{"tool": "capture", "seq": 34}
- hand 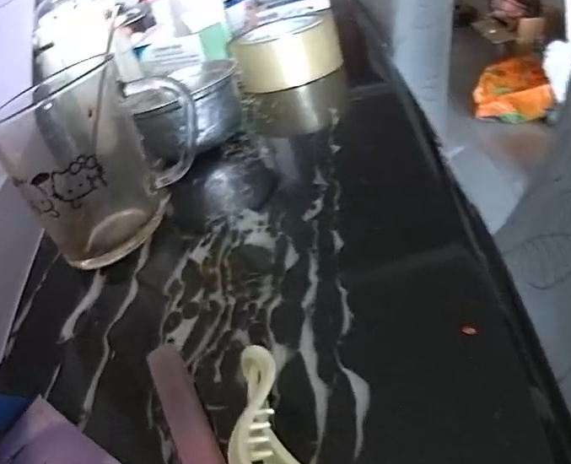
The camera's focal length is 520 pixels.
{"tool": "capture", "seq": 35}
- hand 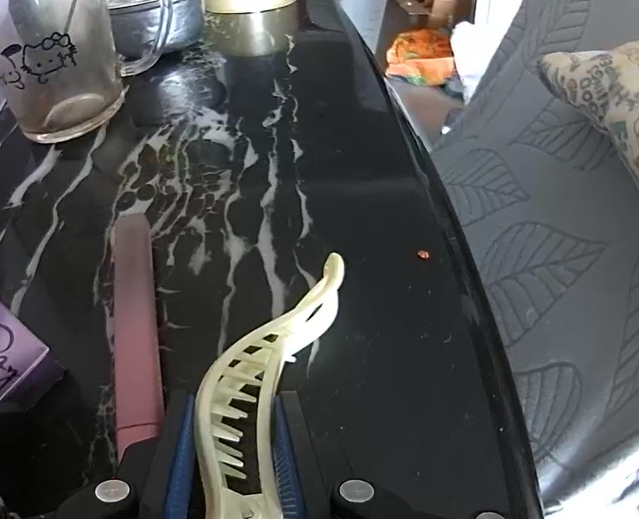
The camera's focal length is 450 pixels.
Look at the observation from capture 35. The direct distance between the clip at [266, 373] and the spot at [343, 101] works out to 19 cm.
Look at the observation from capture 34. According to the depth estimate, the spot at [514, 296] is 20 cm from the camera.
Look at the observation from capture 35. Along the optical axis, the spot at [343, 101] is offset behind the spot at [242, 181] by 5 cm.
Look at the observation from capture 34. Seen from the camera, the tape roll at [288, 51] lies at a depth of 45 cm.
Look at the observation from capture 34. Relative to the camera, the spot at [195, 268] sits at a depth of 27 cm.
